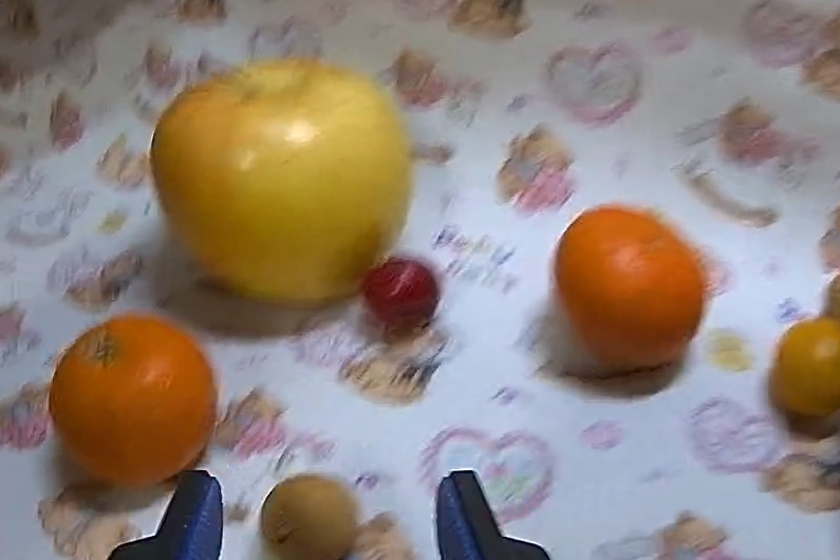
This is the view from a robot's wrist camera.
Query: Trimming the picture strip by strip from its top, does the small red fruit at (402, 291) survive longer than the yellow apple?
Result: yes
Query: To look directly at the yellow apple, should a person sharing the camera's viewpoint turn left or right?
Result: left
Query: Which half of a non-mirrored copy of this photo contains the yellow apple, right or left?
Result: left
Query: If the yellow apple were tagged 'large' and the small red fruit at (402, 291) tagged 'small', would the tags be wrong?
Result: no
Query: Rotating the picture 90 degrees counterclockwise, which would sit farther right, the small red fruit at (402, 291) or the yellow apple?
Result: the small red fruit
Query: Which would leave more of the scene visible when the robot holds it up to its camera, the yellow apple or the small red fruit at (402, 291)?
Result: the small red fruit
